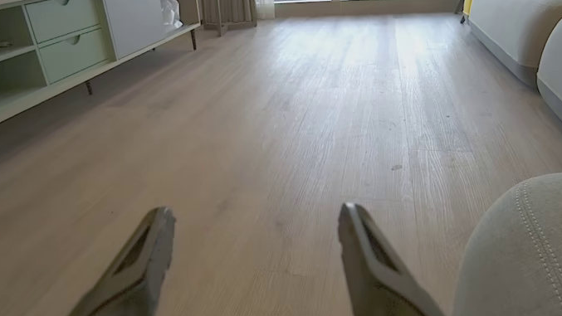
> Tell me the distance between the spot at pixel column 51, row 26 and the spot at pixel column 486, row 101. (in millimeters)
1576 mm.
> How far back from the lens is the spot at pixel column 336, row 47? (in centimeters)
237.9 cm.
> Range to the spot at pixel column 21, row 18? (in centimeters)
129.3 cm.
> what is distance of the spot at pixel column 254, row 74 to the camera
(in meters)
1.997 m.
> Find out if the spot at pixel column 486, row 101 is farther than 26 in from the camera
Yes.
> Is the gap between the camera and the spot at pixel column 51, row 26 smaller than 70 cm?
No.
